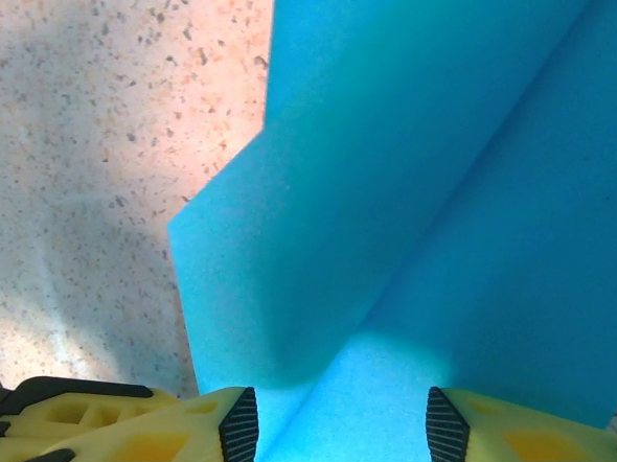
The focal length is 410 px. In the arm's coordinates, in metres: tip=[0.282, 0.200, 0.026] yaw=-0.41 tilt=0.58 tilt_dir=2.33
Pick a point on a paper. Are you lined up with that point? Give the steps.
Paper: at (439, 208)
Spot straight below the gripper: (368, 381)
Error right in the image ≈ 0.016 m
Error up in the image ≈ 0.044 m
Image right, in the arm's axes = (cos(yaw), sin(yaw)) = (cos(-0.41), sin(-0.41)) = (0.917, -0.399)
Image up, in the arm's axes = (-sin(yaw), cos(yaw)) = (0.399, 0.917)
Move = error right · image right + error up · image up = 0.016 · (0.917, -0.399) + 0.044 · (0.399, 0.917) = (0.032, 0.034) m
New position = tip + move = (0.282, 0.200) + (0.032, 0.034) = (0.314, 0.234) m
Distance to move = √(0.032² + 0.034²) = 0.047 m
Lined up (within 0.02 m)? 0.047 ≥ 0.02, so no
